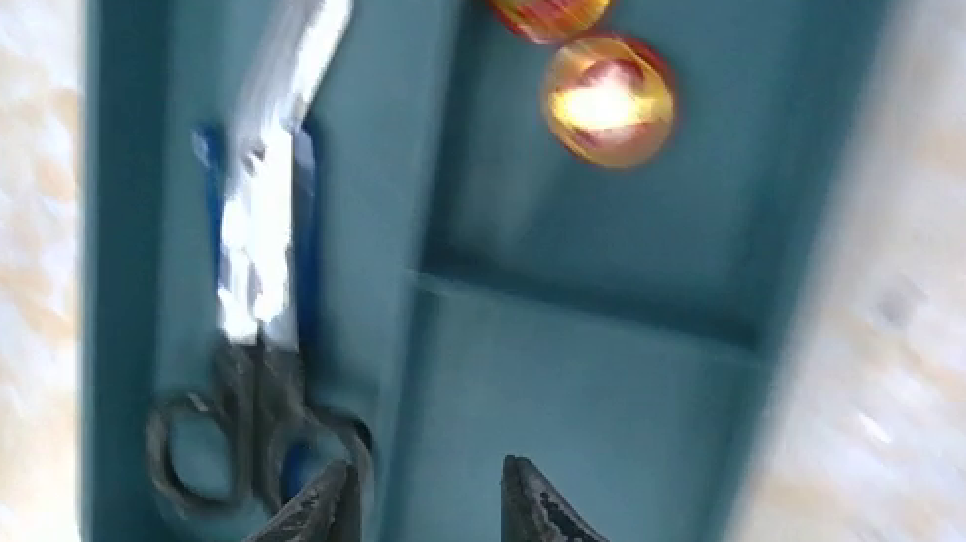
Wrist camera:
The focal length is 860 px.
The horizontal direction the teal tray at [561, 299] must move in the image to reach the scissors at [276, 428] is left.
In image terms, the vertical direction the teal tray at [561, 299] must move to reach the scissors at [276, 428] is down.
